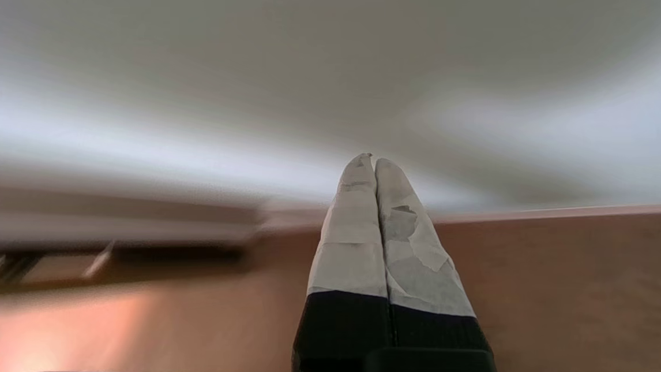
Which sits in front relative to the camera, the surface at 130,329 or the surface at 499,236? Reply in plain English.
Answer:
The surface at 499,236 is nearer.
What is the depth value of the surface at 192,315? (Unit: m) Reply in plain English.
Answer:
That's 1.168 m.
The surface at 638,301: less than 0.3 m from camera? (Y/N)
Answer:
N
